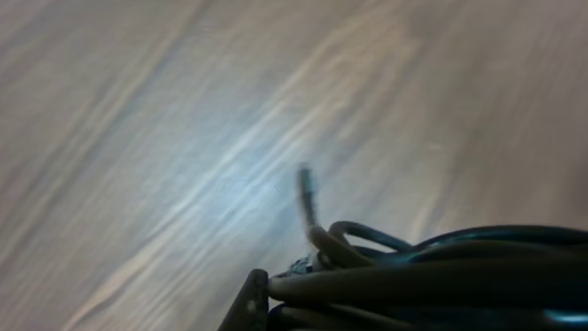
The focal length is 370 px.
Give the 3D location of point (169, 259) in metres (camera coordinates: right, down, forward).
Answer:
(-0.100, 0.075, 0.297)

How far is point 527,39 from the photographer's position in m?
0.376

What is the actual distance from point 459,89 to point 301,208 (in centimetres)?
19.1

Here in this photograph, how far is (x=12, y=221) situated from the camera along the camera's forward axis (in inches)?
11.40

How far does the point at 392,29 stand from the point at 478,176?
0.160m

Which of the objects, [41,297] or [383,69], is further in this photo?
[383,69]

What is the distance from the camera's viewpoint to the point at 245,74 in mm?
336

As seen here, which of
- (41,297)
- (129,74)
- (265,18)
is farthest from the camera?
(265,18)

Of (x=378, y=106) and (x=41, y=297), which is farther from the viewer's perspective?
(x=378, y=106)

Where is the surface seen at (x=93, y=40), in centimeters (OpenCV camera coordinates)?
(-18.0, -11.2, 32.7)

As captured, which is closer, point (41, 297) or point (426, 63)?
point (41, 297)

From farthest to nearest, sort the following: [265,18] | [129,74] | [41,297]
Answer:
[265,18] → [129,74] → [41,297]

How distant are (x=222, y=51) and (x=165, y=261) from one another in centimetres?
18.9

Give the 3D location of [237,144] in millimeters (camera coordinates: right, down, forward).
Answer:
(-49, -18, 322)

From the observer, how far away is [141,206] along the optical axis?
0.993 ft

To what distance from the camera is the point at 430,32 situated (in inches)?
14.39

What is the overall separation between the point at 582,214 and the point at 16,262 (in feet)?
1.585

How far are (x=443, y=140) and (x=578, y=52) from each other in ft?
0.594

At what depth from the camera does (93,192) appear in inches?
11.84

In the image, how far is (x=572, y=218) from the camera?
341 mm

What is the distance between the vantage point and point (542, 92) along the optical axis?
365 mm

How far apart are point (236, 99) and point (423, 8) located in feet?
0.686

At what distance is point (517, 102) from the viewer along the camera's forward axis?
0.359 m
